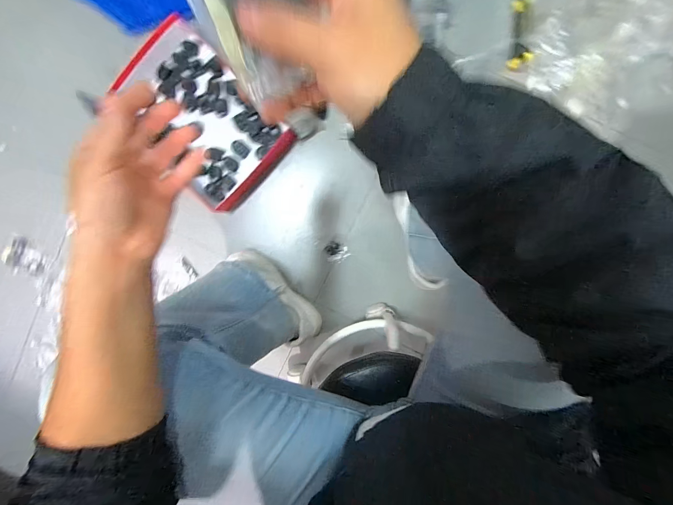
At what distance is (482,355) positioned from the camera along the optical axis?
302 millimetres

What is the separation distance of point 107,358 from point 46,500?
0.299 feet

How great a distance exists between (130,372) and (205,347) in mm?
116

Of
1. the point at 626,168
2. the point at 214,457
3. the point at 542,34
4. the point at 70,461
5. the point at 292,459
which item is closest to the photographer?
the point at 626,168

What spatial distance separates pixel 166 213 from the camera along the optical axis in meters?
0.255

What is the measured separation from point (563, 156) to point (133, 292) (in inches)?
11.16

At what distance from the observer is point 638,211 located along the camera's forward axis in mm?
150

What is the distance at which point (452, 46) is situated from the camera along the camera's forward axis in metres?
0.615

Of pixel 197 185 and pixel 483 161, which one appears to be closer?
pixel 483 161

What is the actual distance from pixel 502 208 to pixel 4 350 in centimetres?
120.4

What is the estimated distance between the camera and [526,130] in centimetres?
16.0

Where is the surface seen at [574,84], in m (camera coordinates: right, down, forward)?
(0.451, -0.318, 0.583)

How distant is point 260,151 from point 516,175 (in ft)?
1.938

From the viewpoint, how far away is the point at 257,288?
55.1cm

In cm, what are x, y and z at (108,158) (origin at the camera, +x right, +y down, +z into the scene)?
(-15.0, -6.2, 20.3)

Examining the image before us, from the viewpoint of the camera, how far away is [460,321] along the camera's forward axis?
31.8 cm

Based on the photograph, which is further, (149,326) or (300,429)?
(300,429)

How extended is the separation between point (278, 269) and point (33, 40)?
1.390 meters

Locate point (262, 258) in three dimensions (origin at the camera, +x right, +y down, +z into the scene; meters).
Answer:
(-0.164, 0.014, 0.679)

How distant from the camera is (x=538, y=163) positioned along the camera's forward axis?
165 mm

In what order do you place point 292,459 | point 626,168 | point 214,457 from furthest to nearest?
1. point 292,459
2. point 214,457
3. point 626,168

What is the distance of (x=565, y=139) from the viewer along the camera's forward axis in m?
0.156

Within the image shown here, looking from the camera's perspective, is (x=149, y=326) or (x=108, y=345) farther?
(x=149, y=326)
